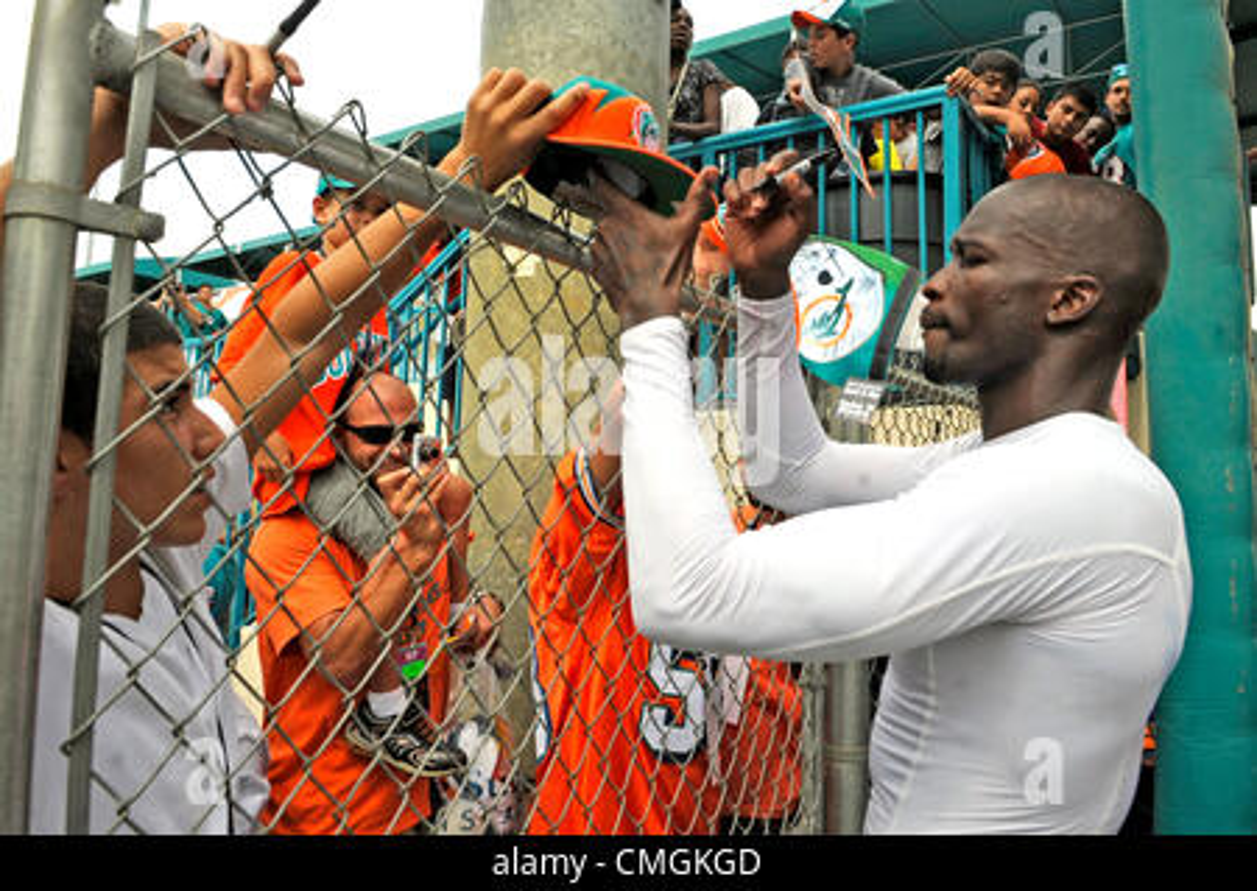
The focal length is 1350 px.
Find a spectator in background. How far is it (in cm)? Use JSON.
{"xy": [358, 624], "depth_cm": 215.9}
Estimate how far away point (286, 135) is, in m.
1.453
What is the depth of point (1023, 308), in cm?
175.4
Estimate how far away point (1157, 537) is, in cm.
161.2
